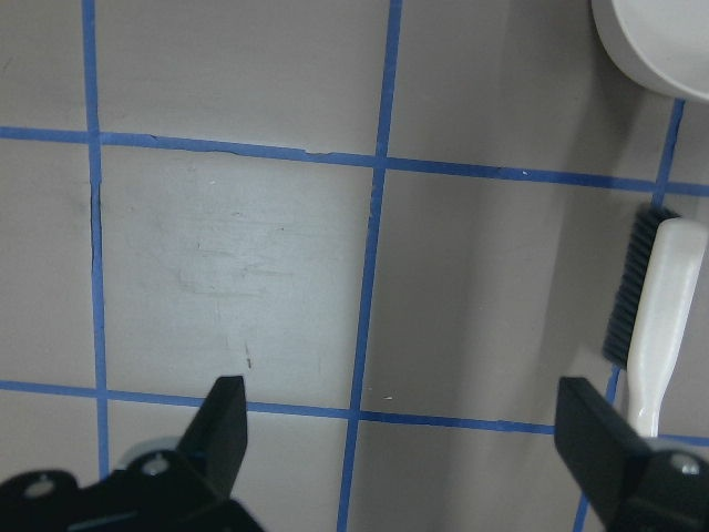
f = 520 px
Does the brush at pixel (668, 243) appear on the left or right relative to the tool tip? For the brush at pixel (668, 243), it's right.
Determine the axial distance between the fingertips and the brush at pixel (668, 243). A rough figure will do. Estimated 25cm.
